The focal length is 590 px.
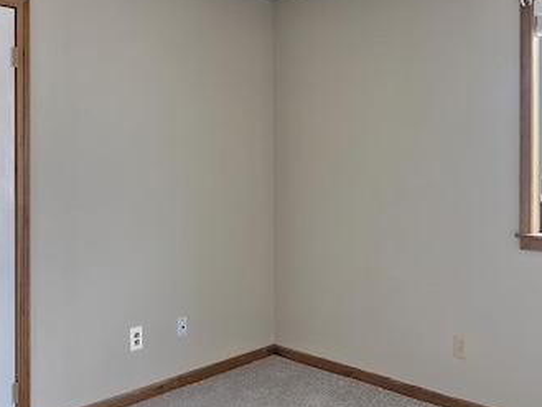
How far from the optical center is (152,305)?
3.43m

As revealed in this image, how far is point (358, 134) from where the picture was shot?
3542 mm

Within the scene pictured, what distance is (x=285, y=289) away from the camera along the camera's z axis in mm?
4057

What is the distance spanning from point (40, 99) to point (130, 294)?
1.14m

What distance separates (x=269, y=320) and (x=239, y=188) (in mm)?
961

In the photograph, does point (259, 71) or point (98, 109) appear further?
point (259, 71)

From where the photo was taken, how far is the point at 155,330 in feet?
11.3

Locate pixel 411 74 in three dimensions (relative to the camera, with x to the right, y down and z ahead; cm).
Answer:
(80, -73, 324)

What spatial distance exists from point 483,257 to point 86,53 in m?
2.32

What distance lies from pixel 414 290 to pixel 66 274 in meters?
1.87

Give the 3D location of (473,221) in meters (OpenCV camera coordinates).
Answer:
(1.07, 0.09, 3.04)

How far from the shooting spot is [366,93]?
137 inches

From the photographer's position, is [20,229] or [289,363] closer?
[20,229]

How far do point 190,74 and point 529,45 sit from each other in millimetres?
1916

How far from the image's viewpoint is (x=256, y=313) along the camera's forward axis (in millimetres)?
4026

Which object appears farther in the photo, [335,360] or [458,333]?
[335,360]

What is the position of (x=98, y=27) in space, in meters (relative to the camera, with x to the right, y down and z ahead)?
(-0.90, -0.93, 3.09)

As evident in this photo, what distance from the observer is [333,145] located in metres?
3.69

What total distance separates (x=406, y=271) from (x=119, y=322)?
1.62m

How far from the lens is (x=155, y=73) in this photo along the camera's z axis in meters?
3.35

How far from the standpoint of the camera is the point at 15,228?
2854 mm
